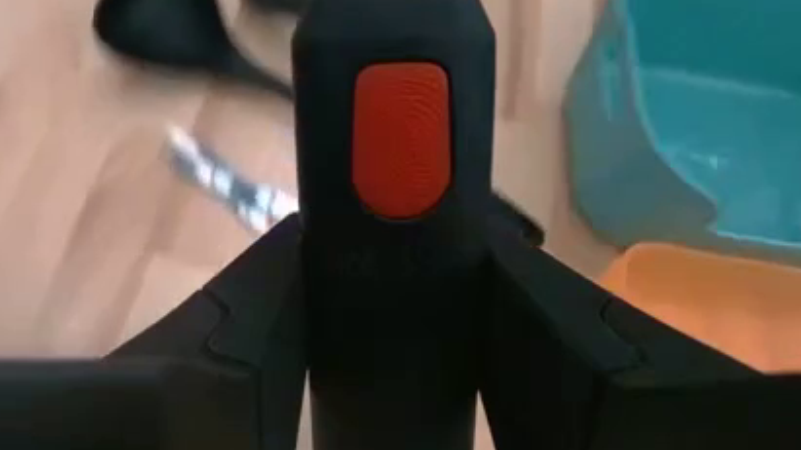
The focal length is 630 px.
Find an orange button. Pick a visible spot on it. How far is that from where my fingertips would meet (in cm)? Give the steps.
Where the fingertips would meet: at (398, 241), depth ≈ 10.9 cm
Orange button: at (400, 141), depth ≈ 8.1 cm
Ahead = object depth - fingertip depth = 8.1 - 10.9 = -2.8 cm
Right of the fingertips ≈ -0.3 cm
Down from the fingertips ≈ -1.8 cm
Total distance = √(ahead² + right² + down²) = √((-2.8)² + (-0.3)² + (-1.8)²) = 3.3 cm
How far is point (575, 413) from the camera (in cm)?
6.4
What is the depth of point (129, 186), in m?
0.41
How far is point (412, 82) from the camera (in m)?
0.08
